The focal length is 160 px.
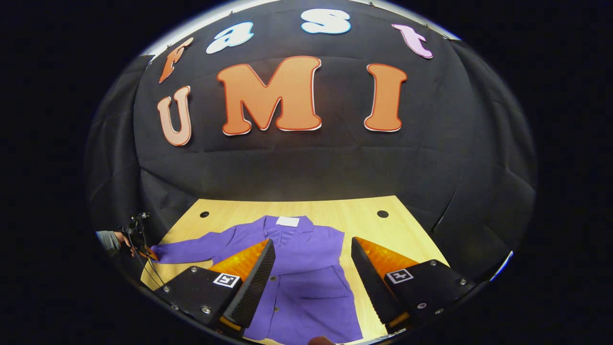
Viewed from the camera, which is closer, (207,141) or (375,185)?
(207,141)

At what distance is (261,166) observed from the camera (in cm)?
59.4

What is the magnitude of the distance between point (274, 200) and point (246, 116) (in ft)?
1.471

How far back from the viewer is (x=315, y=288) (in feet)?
0.966

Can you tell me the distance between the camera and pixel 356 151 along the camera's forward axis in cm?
55.4

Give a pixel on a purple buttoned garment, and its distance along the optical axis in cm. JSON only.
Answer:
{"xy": [306, 268], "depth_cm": 36.1}

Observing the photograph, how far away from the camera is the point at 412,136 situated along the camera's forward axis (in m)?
0.500

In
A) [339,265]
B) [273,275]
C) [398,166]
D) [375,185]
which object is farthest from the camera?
[375,185]

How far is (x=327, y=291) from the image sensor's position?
0.285 metres

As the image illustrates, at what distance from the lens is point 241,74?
0.359 m

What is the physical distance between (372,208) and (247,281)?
67.3cm

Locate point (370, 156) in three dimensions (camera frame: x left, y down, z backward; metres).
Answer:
(-0.245, -0.093, -0.568)

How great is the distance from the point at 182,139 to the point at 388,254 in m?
0.785

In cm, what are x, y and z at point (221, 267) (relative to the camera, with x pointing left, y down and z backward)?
(6.6, 7.7, -8.5)

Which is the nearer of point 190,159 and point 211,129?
point 211,129

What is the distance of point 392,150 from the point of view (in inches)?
21.49

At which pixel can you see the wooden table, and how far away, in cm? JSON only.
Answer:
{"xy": [364, 215], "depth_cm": 60.8}

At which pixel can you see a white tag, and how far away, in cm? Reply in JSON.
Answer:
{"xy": [288, 221], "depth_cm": 57.9}

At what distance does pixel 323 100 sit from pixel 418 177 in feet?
1.952

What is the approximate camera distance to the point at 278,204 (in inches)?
28.03
